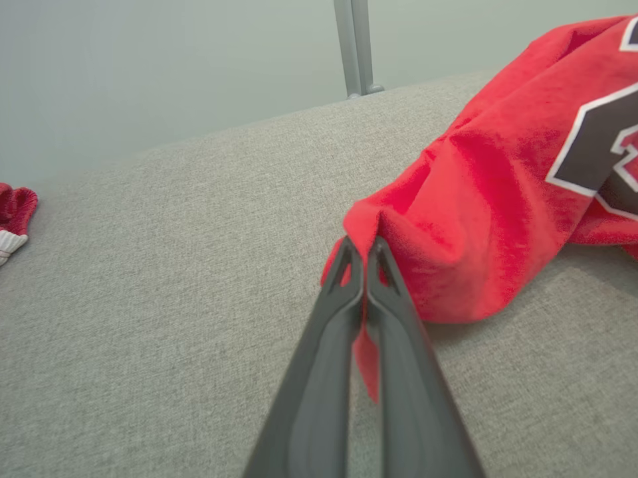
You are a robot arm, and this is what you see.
What's the camera's distance to the spot at pixel (131,422)? A rough figure will do.
=> 14 centimeters.
What's the length of the vector from the metal post at pixel (355,46) to the spot at pixel (131,422)? A rough figure will do.
=> 64 centimeters.
How far from the camera would you say the metal post at pixel (355,46) is? A rough figure will do.
=> 59 centimeters.
Estimate depth: the spot at pixel (51,336). A rough figure will do.
=> 18 centimeters.
Is the spot at pixel (413,259) out past 20 centimeters from the camera?
=> No.
Which is more close to camera, the spot at pixel (319,324) or the spot at pixel (455,151)?
=> The spot at pixel (319,324).
